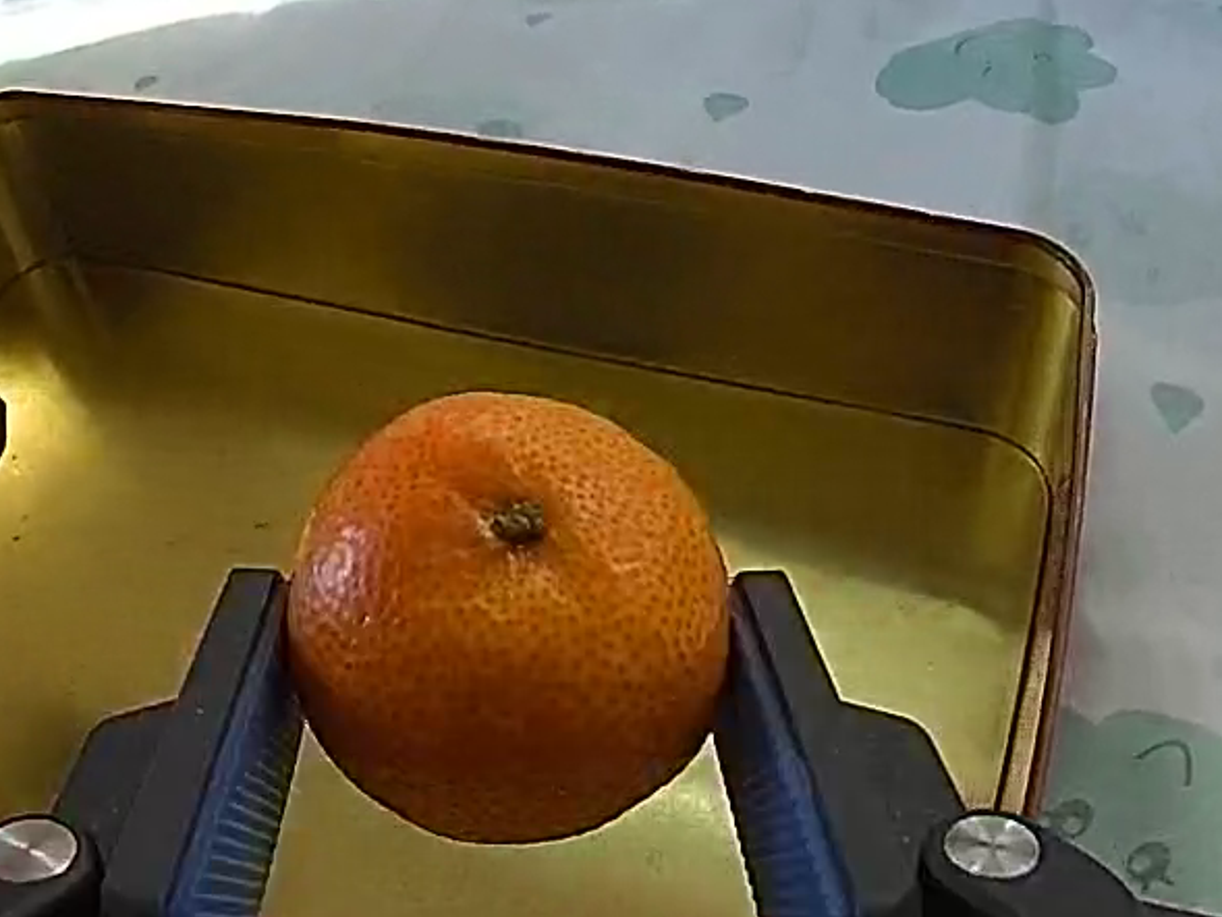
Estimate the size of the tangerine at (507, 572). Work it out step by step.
Actual size ≈ 4.0 cm
Edge pixels: (507, 395), (507, 841)
Apparent size = 841 - 395 = 446 px
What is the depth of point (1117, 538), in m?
0.20
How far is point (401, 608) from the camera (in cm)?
10.1
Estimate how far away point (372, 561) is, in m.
0.10
